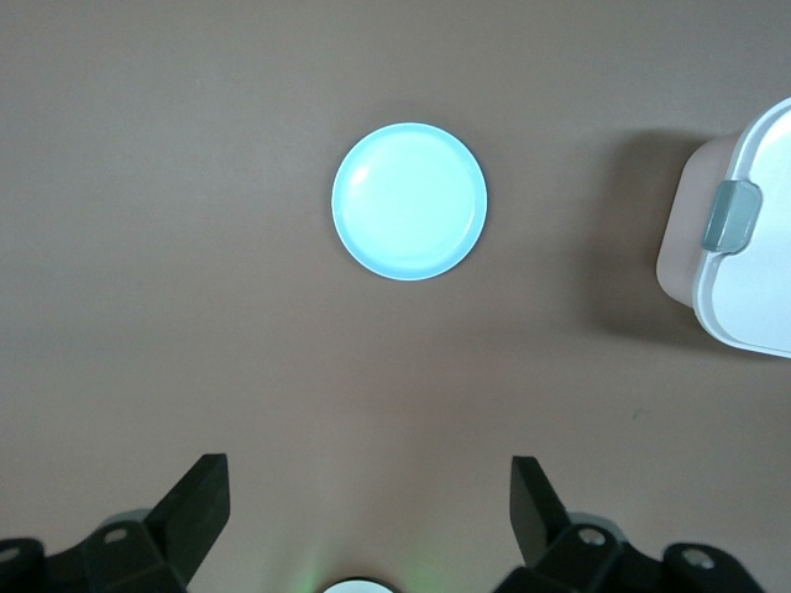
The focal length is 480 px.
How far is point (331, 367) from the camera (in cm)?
64.0
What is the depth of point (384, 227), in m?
0.591
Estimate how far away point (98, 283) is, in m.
0.625
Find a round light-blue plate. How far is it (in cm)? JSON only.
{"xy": [410, 185], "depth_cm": 57.9}
